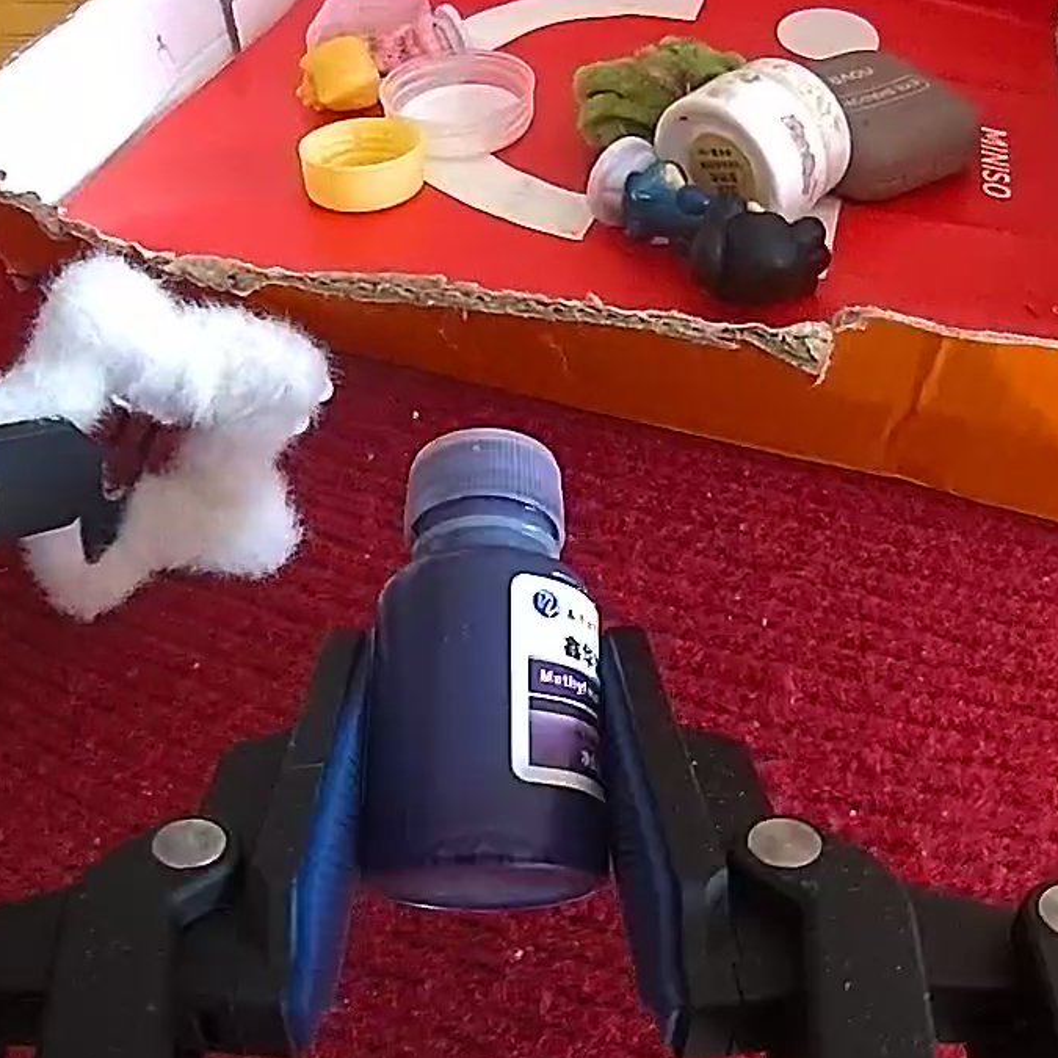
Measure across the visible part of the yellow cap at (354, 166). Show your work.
Real span ≈ 3.1 cm
Edge pixels: (300, 176), (427, 155)
Span in pixels = sqrt((427 - 300)^2 + (176 - 155)^2) = 129 px
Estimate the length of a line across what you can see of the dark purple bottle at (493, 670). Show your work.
Real span ≈ 2.7 cm
Edge pixels: (369, 670), (602, 670)
Span in pixels = 602 - 369 = 233 px
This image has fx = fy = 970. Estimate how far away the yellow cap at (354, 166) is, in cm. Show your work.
Distance = focal length * real span / span in pixels = 970 * 3.1 / 129 = 23.3 cm
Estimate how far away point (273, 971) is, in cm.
6.7
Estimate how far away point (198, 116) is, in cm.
26.9
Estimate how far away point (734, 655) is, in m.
0.15
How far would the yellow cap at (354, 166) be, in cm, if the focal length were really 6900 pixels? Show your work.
Distance = focal length * real span / span in pixels = 6900 * 3.1 / 129 = 165.8 cm
